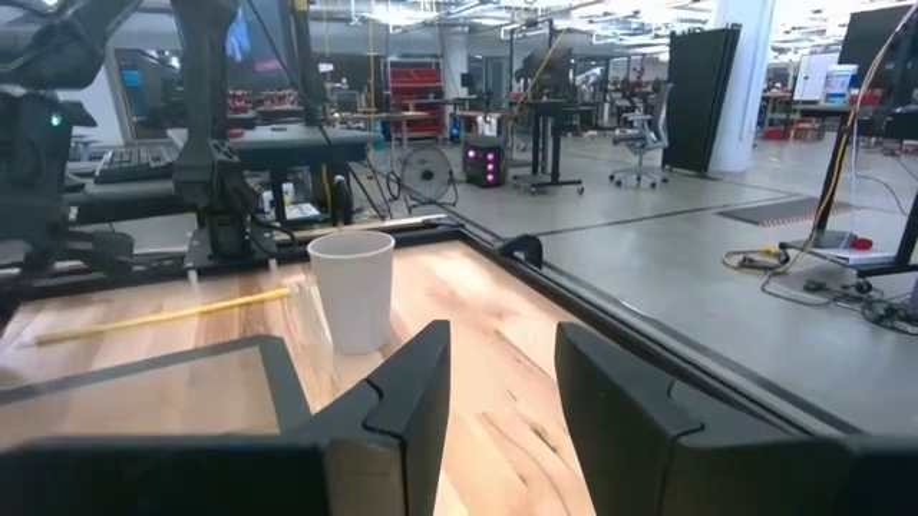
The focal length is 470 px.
Measure the sideways offset of the white cup from the jaws. (Unit: millimetres)

110 mm left

Going 200 mm along the direction the fingers point: short of the white cup still?

yep

